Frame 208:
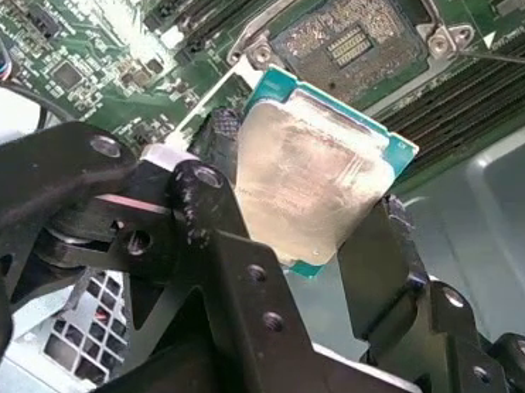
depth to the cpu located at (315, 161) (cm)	14
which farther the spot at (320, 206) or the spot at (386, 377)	spot at (320, 206)
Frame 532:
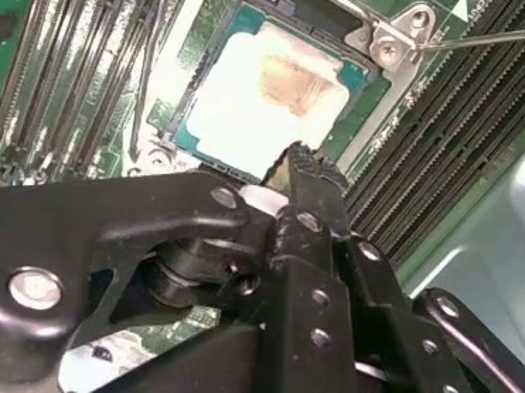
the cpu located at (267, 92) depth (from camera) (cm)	18
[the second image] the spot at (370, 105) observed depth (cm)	19
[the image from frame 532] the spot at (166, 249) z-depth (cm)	11
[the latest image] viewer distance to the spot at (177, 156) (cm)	20
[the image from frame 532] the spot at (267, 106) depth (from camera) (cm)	18
